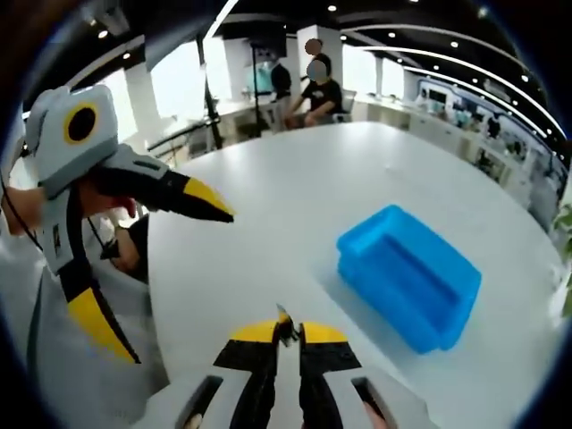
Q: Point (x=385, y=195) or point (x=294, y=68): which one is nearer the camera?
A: Point (x=385, y=195).
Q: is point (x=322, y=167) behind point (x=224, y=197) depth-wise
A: Yes.
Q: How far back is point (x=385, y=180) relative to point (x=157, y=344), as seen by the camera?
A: 23.0 cm.
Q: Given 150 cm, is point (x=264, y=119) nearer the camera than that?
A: No.
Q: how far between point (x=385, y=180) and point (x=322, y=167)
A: 15.7 cm.
